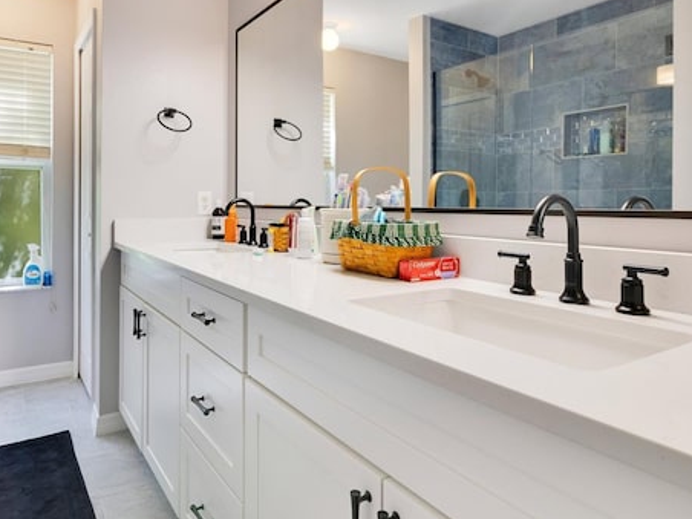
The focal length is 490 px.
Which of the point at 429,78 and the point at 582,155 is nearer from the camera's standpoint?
the point at 582,155

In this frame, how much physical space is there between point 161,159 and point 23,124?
3.79ft

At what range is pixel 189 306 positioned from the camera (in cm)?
140

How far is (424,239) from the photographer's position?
131 cm

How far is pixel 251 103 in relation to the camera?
7.60 feet

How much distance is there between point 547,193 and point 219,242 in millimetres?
1545

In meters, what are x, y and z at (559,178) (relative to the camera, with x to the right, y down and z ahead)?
(0.47, -0.18, 1.15)

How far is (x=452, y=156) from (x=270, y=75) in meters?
1.17

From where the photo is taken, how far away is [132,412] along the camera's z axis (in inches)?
79.3

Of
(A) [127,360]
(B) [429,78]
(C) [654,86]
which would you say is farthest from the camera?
(A) [127,360]

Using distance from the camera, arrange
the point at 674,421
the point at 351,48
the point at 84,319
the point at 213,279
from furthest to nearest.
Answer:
the point at 84,319
the point at 351,48
the point at 213,279
the point at 674,421

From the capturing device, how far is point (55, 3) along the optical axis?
8.94 feet

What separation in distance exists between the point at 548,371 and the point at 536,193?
71 centimetres

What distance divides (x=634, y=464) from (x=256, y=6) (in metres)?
2.33

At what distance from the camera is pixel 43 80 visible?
2.74 m

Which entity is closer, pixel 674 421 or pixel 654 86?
pixel 674 421

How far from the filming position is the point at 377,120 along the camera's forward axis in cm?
163

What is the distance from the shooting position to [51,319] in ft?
9.38

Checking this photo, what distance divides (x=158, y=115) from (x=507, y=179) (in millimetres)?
1715

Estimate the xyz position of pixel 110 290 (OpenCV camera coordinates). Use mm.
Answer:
(-1124, 146, 2235)

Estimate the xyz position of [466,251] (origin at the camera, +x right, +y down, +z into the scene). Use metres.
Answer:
(0.30, -0.02, 1.31)

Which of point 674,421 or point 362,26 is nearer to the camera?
point 674,421

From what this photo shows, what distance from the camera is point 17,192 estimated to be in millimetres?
2789
